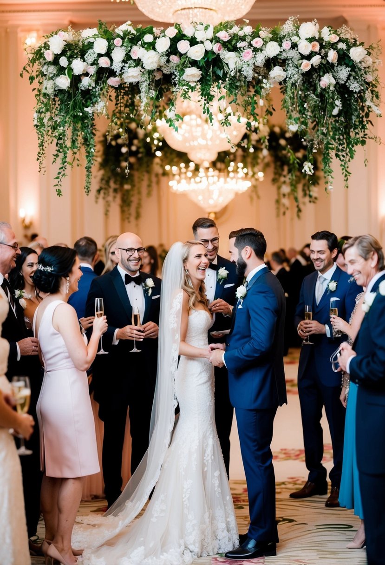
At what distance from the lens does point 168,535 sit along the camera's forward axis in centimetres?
374

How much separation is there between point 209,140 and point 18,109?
3.24m

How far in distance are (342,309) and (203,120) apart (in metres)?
7.50

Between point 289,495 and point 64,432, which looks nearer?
point 64,432

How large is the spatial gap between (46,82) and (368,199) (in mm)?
7547

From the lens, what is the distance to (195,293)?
13.3 ft

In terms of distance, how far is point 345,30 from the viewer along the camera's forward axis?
4.44m

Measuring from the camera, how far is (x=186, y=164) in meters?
13.3

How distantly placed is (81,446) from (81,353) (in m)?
0.56

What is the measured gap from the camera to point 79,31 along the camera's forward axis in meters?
4.52

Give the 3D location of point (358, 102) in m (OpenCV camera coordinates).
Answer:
(1.20, -1.29, 4.65)

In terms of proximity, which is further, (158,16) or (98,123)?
(98,123)

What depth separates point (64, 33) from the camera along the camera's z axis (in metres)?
4.43

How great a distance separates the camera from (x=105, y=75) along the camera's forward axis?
4461 millimetres

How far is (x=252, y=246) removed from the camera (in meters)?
3.86

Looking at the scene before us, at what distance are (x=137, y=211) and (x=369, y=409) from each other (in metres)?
11.2

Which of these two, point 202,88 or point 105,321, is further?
point 202,88

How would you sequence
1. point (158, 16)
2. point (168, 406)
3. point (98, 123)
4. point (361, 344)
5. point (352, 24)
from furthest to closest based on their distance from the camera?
1. point (98, 123)
2. point (352, 24)
3. point (158, 16)
4. point (168, 406)
5. point (361, 344)

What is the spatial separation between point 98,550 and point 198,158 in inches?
338

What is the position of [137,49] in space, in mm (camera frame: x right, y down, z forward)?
(-369, -1553, 4312)

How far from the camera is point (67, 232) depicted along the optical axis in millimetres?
11094

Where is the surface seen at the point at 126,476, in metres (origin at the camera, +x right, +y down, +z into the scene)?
(-0.53, 1.54, 5.10)

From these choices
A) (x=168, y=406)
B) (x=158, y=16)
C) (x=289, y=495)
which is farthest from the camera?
(x=158, y=16)
